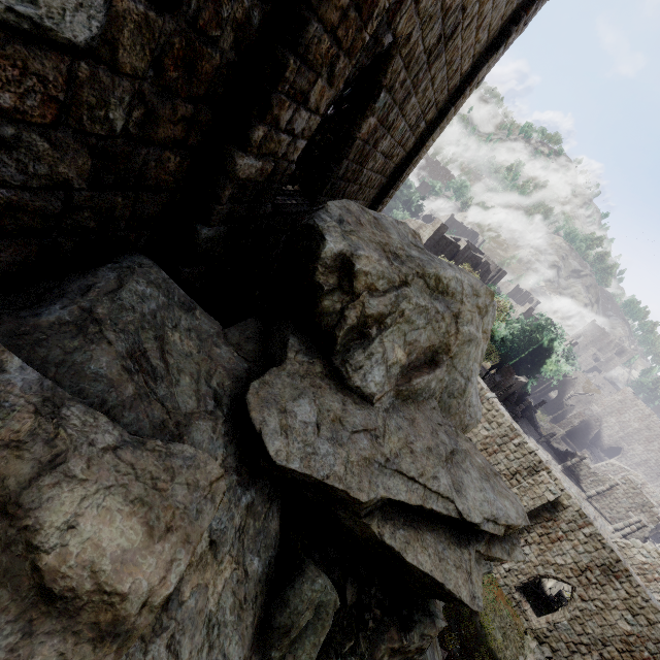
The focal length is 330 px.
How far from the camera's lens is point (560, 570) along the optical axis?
1736cm

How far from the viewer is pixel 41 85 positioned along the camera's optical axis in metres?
2.01

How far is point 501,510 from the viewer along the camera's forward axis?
5422 millimetres

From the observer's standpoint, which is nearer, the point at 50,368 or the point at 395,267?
the point at 50,368

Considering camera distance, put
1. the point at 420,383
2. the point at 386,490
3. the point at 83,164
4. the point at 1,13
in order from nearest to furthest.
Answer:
the point at 1,13, the point at 83,164, the point at 386,490, the point at 420,383

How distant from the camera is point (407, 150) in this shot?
429 inches

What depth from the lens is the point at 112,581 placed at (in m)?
1.51

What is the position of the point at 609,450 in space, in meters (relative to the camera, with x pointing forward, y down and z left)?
(69.25, 25.21, -58.75)

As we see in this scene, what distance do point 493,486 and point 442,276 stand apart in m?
3.88

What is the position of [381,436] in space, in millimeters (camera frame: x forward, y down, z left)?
(4480, 1449, -693)

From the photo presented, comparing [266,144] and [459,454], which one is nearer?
[266,144]

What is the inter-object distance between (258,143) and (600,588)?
23945 millimetres

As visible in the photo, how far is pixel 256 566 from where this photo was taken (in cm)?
315

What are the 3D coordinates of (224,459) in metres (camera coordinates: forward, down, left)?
(3.15, 1.24, 1.01)

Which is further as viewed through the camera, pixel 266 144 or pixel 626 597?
pixel 626 597

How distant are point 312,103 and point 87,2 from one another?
98.6 inches

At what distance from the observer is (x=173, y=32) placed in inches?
94.7

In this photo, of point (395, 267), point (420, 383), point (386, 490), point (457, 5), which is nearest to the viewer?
point (386, 490)

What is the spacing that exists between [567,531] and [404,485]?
19.4 meters

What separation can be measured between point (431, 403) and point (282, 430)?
3.76m

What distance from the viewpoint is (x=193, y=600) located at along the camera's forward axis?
2.47 m

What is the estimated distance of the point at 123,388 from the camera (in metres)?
2.62

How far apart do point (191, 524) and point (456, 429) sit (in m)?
5.86
